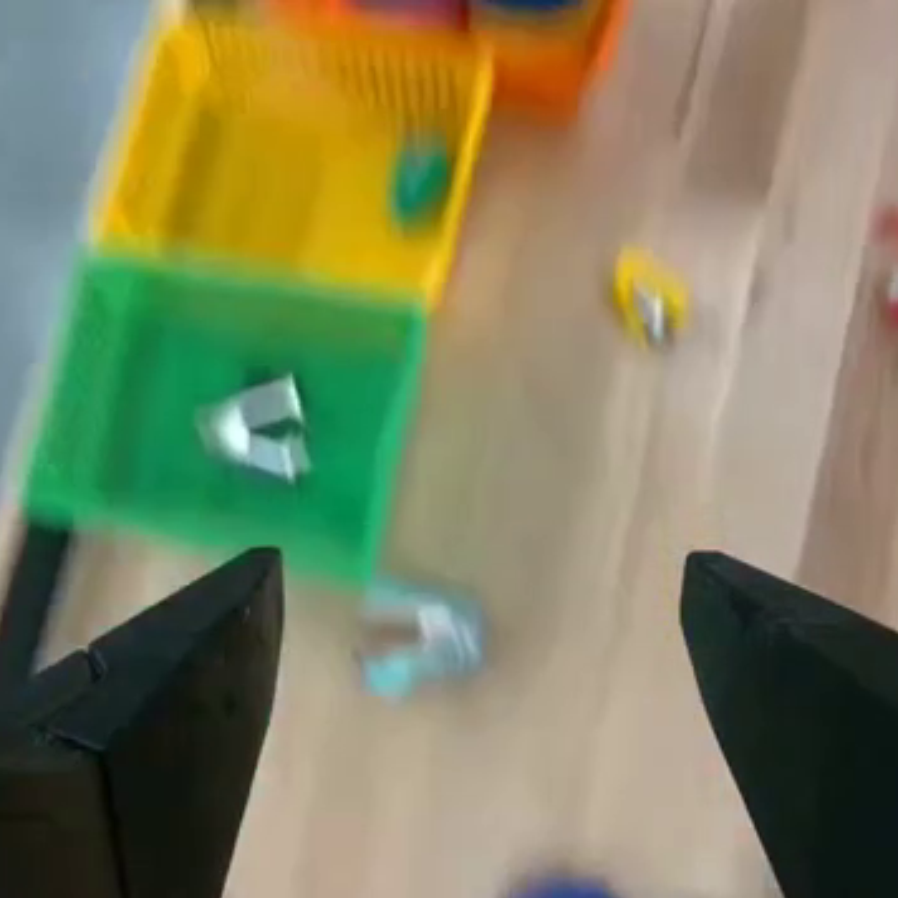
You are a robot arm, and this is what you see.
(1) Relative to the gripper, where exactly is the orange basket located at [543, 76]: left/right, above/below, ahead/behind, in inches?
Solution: Right: 1.7 inches, up: 3.6 inches and forward: 11.7 inches
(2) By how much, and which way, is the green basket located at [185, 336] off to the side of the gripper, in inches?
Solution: Left: 4.8 inches
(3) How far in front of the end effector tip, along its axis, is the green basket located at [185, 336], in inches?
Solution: Around 11.5 inches
